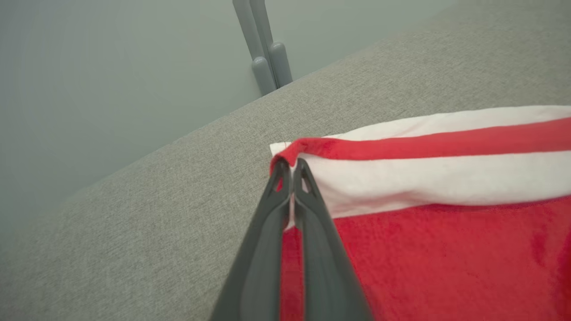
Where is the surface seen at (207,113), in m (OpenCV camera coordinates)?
(-0.175, -0.092, 0.490)

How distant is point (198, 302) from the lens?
0.117m

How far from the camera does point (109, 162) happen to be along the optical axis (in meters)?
0.437

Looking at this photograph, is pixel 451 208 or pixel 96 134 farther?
pixel 96 134

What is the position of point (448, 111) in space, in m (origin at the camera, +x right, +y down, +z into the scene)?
(0.124, -0.032, 0.163)

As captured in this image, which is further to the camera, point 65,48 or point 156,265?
point 65,48

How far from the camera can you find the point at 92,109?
0.362 m

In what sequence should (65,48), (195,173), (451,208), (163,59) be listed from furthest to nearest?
(163,59) → (65,48) → (195,173) → (451,208)

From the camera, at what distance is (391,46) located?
235 millimetres

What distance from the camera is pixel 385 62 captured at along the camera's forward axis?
0.218m

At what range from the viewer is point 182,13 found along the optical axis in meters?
0.345

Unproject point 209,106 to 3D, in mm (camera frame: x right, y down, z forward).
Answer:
(-168, -105, 481)

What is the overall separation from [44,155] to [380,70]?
0.546 meters

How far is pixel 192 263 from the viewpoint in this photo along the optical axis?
0.131 metres

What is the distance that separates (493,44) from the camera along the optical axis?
201 mm

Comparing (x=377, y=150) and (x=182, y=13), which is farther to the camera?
(x=182, y=13)

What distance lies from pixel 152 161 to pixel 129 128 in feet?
0.949

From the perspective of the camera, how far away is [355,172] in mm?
130

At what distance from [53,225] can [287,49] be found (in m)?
0.500

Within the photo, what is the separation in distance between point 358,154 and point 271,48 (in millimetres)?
426

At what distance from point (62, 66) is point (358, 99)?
416mm

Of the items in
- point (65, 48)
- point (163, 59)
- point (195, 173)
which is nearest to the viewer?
point (195, 173)

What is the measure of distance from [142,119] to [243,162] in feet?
1.172
